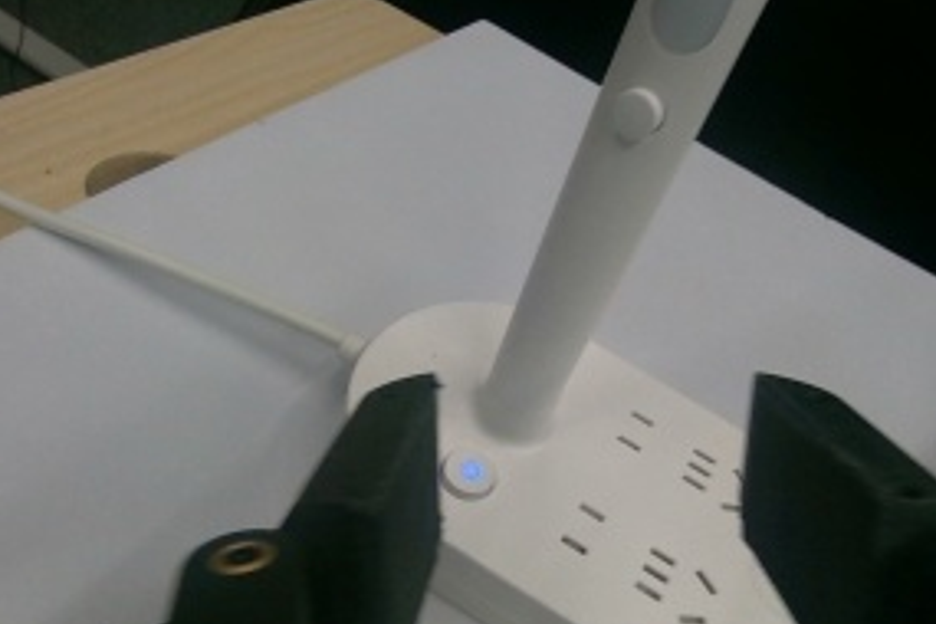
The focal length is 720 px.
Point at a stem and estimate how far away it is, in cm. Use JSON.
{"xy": [573, 267], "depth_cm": 16.9}
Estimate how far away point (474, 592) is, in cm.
20.3
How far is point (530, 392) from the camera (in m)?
0.204
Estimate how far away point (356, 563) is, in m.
0.070
